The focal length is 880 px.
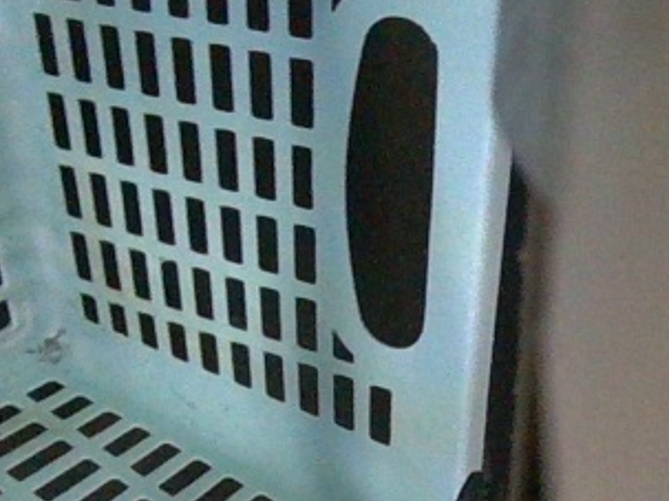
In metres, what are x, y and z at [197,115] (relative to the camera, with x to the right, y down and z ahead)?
(-0.045, -0.044, 0.307)

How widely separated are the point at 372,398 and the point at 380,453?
20 mm

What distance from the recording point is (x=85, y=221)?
0.360 metres

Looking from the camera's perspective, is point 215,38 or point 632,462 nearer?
point 632,462

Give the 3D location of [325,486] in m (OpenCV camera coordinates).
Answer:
(-0.003, 0.085, 0.315)

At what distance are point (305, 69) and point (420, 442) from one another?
12.3 centimetres

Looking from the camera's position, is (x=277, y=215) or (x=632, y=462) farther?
(x=277, y=215)

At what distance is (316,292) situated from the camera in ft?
0.985

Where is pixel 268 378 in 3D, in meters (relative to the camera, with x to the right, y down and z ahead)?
(-0.024, 0.048, 0.330)

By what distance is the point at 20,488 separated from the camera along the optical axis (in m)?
0.328

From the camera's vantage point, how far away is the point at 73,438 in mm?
352

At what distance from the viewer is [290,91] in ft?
0.915

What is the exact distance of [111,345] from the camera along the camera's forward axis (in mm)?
377

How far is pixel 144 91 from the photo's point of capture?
317 mm

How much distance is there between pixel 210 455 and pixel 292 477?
0.038 meters

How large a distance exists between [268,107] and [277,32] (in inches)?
0.96

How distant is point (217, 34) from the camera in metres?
0.289

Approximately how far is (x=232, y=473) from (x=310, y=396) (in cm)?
4.6

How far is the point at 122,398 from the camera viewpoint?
373 mm

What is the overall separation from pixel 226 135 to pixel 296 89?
0.121 ft
